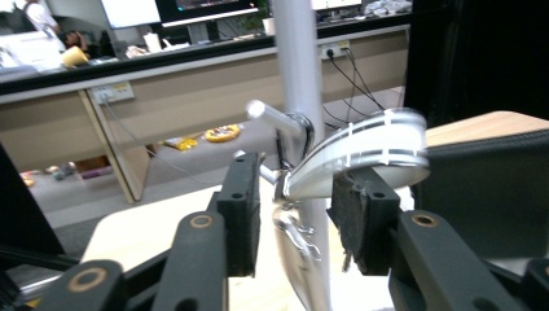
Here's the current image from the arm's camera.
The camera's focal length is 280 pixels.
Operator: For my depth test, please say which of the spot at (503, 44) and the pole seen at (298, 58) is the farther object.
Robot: spot at (503, 44)
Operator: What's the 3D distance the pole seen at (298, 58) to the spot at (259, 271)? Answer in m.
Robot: 0.241
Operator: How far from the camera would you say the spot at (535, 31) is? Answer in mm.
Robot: 980
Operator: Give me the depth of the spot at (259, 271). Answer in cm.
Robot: 30.5
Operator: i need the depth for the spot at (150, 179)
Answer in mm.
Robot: 1834
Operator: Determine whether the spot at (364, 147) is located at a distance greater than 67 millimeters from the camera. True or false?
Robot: True.
